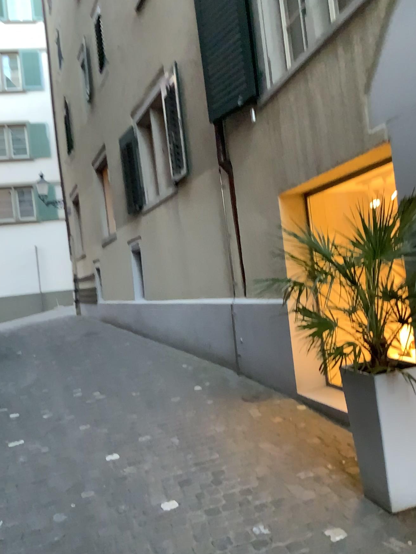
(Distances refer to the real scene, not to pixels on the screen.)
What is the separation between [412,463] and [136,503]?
1.50 m

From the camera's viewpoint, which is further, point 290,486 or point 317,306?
point 290,486

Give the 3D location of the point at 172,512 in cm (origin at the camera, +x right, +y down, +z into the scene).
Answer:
(-19, 126, 270)

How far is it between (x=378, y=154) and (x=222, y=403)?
2.57 metres

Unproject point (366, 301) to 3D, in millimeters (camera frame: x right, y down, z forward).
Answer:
(743, 116, 2361)

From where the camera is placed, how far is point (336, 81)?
133 inches

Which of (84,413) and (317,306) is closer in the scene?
(317,306)

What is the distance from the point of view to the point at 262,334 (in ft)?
15.9

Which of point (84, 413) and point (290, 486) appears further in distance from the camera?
point (84, 413)

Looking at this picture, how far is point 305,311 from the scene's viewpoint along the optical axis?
2.67 m

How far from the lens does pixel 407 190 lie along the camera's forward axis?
2.86 metres

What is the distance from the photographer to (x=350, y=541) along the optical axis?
2.30 m

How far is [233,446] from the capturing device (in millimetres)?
3520

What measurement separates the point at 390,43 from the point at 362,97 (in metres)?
0.40

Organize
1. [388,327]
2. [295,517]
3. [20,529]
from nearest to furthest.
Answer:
[388,327], [295,517], [20,529]

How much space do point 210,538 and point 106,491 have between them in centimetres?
89

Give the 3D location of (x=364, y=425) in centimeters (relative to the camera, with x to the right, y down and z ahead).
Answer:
(81, 76, 261)

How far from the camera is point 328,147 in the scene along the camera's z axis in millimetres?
3598

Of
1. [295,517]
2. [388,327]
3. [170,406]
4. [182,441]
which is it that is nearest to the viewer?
[388,327]

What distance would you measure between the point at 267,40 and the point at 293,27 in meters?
0.29

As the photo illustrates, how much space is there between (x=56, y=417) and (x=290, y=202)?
113 inches

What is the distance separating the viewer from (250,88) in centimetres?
455

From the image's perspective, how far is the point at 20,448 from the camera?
3944 mm
